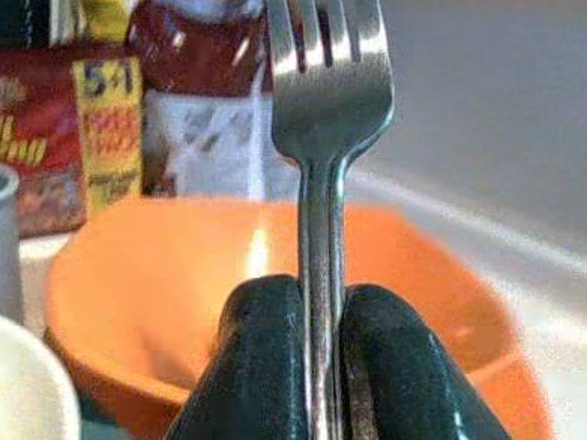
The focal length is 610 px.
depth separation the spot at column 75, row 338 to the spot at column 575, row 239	7.6 inches
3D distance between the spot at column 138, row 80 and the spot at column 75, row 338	10.8 inches
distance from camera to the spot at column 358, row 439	2.7 inches
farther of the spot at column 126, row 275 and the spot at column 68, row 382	The spot at column 126, row 275
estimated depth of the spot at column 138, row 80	17.1 inches
